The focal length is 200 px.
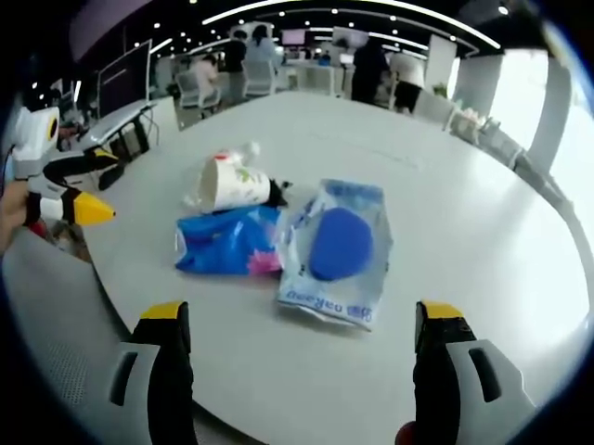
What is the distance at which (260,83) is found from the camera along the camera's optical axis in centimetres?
197.3

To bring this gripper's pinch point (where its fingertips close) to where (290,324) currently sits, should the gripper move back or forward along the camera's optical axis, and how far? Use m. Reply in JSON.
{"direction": "forward", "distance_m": 0.048}

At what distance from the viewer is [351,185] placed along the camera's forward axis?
11.39 inches

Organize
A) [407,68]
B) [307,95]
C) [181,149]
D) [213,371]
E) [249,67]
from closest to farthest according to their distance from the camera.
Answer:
[213,371], [181,149], [307,95], [407,68], [249,67]

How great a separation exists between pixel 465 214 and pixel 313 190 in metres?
0.321

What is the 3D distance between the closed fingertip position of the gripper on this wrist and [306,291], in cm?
6.8

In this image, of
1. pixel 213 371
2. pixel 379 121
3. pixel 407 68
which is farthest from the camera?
pixel 407 68

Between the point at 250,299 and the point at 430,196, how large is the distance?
36.8 centimetres

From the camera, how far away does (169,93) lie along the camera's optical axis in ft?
10.275

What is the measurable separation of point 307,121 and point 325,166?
0.280 m

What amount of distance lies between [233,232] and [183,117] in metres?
2.930

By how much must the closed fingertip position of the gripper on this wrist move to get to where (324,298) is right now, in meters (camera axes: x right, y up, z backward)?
(0.012, -0.024, -0.055)

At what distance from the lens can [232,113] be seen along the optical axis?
0.651 meters

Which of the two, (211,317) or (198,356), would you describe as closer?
(198,356)

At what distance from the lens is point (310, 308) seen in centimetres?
16.7

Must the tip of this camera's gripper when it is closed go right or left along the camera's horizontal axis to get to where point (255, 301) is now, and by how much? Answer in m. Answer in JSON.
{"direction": "left", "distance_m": 0.059}

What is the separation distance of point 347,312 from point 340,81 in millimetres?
3145

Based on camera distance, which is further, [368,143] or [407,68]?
[407,68]

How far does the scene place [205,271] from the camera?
0.638 ft

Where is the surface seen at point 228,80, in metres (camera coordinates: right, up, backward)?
(-1.185, 2.286, -2.489)

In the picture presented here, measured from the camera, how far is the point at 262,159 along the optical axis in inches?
15.25

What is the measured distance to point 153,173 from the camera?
36.0 centimetres

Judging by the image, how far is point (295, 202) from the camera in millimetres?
298

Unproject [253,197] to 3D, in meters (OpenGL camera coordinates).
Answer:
(-0.061, 0.028, -0.252)

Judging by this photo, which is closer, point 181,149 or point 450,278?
point 450,278

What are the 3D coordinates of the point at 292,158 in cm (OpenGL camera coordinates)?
(-1.7, 12.7, -39.6)

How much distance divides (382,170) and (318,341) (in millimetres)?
349
